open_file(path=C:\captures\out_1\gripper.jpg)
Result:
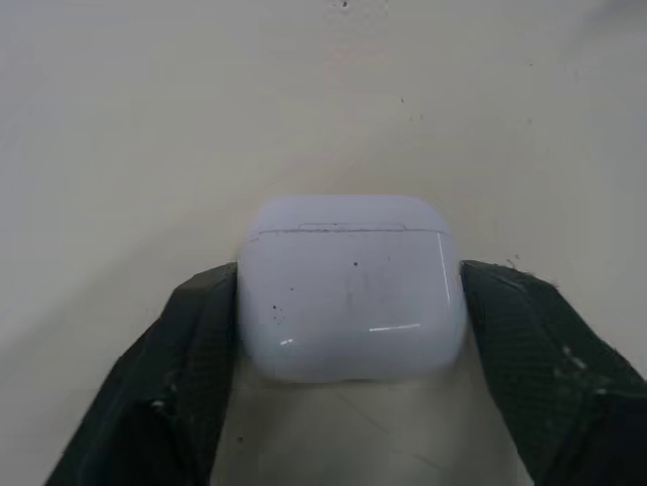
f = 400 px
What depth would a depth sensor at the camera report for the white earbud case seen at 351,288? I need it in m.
0.083
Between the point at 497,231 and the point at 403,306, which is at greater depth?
point at 497,231
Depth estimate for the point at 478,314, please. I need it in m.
0.088
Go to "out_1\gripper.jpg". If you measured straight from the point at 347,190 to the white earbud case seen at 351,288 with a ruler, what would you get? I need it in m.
0.036
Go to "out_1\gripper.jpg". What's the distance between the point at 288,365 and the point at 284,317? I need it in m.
0.010
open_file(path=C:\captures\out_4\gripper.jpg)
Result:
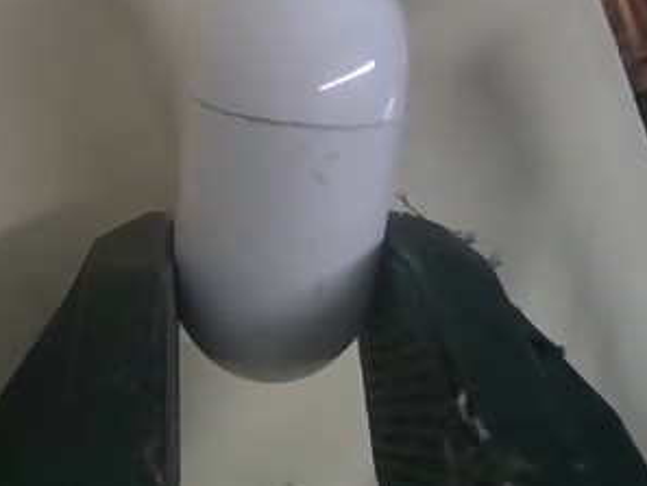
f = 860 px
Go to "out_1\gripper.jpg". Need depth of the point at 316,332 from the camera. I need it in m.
0.079
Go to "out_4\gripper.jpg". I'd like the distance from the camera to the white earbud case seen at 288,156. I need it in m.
0.076
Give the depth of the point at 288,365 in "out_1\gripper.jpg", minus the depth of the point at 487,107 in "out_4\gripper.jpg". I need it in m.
-0.186
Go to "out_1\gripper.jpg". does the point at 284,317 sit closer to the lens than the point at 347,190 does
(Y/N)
Y
